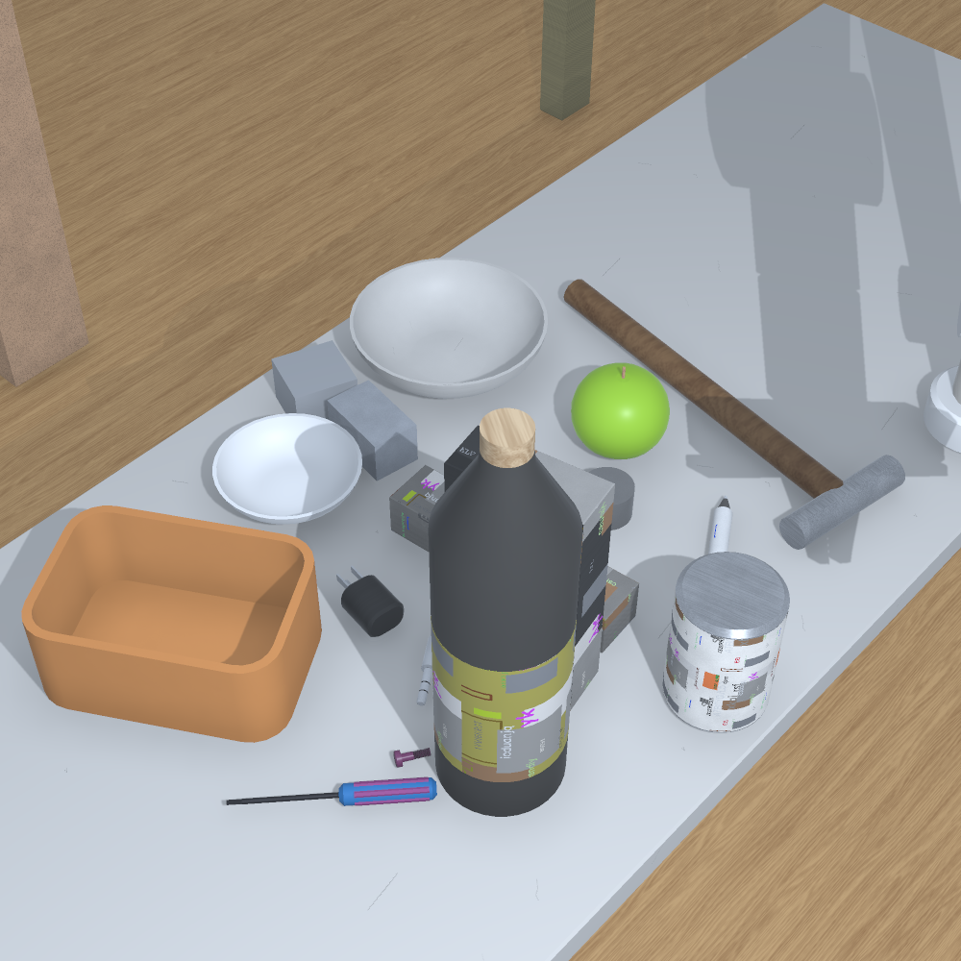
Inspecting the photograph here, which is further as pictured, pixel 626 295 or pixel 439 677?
pixel 626 295

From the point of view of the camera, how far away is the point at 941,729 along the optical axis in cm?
215.5

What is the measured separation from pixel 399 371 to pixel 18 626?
1.241 ft

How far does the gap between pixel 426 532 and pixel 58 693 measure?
287mm

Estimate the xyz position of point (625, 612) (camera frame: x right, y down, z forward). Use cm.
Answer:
(10.3, 9.4, 114.5)

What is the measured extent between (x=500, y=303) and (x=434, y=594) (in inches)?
19.93

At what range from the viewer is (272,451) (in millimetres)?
1275

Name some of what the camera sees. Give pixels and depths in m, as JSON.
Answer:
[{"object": "bowl", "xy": [287, 468], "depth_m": 1.267}, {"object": "can", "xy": [725, 641], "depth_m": 1.023}]

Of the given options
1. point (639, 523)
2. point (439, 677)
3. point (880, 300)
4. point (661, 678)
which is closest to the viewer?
point (439, 677)

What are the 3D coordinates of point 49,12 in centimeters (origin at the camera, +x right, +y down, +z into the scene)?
(-92.6, -100.6, 345.1)

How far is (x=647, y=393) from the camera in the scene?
123.7 cm

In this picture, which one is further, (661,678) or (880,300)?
(880,300)

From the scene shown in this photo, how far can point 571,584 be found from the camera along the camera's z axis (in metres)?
0.916

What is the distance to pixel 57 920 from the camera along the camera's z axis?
0.998m

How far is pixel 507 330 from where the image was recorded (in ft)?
4.509

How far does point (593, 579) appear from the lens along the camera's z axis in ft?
3.394

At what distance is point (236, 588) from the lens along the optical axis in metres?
1.165

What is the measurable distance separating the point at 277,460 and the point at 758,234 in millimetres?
516
